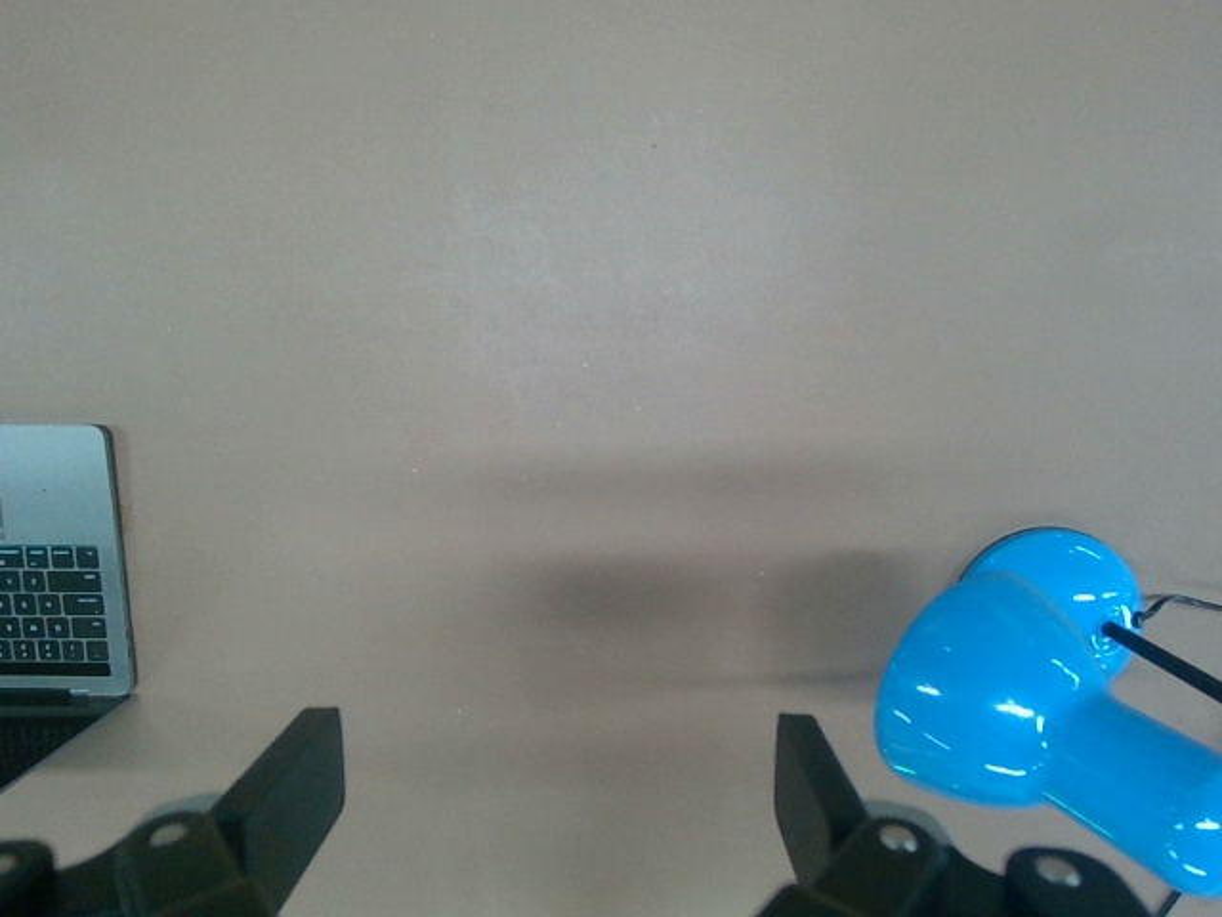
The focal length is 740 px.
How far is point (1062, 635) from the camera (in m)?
0.330
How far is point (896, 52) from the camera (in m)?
0.497
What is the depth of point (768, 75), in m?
0.501
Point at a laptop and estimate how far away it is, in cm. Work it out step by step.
Location: (65, 621)
Opposite edges: (67, 426), (67, 740)
Size in pixels = 740 - 426 = 314 px
Real size ≈ 22.6 cm
Depth = focal length · real size / size in pixels = 740 · 22.6 / 314 = 53.3 cm
